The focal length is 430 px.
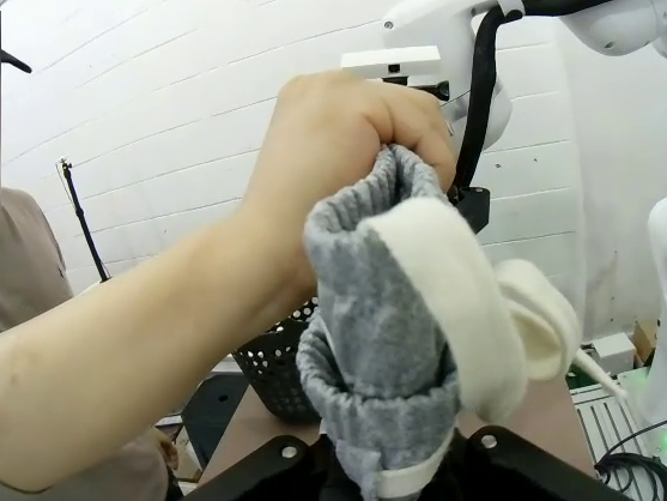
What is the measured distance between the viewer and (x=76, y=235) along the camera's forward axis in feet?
6.851

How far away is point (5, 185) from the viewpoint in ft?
6.809

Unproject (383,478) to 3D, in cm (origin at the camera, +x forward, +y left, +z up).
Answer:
(8.4, -1.1, -4.9)

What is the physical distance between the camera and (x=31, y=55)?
5.698ft

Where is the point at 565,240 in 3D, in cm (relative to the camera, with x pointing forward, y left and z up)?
(162.3, -96.5, 4.0)

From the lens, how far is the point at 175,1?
61.99 inches

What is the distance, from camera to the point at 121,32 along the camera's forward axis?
165.2 centimetres

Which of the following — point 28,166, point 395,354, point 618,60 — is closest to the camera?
point 395,354

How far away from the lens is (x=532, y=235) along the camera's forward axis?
1.651 metres

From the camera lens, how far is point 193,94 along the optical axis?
170.8 centimetres

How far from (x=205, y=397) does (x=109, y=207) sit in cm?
118.8

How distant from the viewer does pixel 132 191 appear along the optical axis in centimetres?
191.3

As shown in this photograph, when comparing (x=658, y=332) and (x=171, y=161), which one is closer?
(x=658, y=332)

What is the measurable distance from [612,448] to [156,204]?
6.395 feet

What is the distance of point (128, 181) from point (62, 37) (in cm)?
85.4

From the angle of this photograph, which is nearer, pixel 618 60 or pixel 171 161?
pixel 618 60

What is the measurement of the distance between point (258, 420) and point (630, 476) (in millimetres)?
659

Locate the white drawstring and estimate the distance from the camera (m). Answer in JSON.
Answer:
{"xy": [461, 299], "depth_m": 0.073}
